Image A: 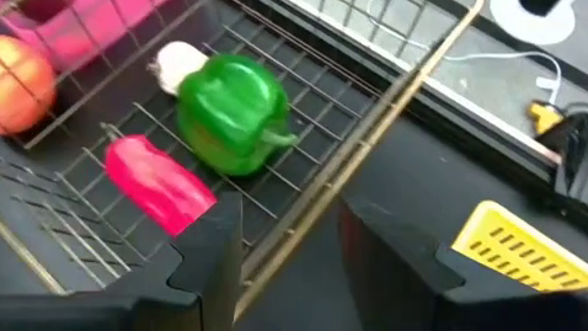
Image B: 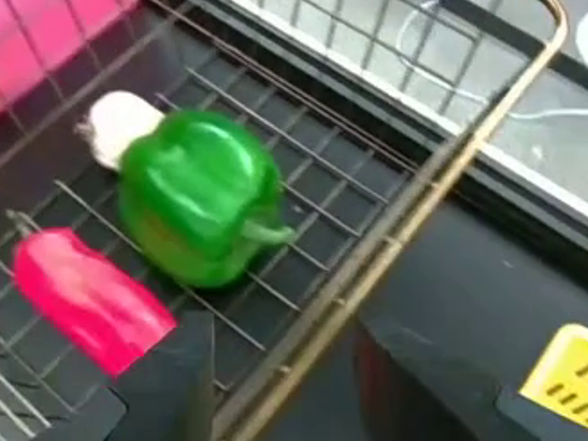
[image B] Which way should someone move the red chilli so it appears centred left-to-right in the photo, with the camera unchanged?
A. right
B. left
A
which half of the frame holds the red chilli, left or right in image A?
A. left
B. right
A
